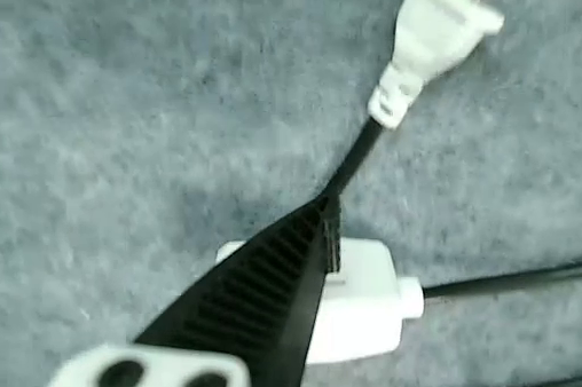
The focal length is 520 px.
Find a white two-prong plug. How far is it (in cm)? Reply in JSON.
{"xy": [445, 21], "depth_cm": 11.8}
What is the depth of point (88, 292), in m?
0.162
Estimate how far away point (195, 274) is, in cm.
15.9
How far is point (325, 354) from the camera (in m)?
0.131
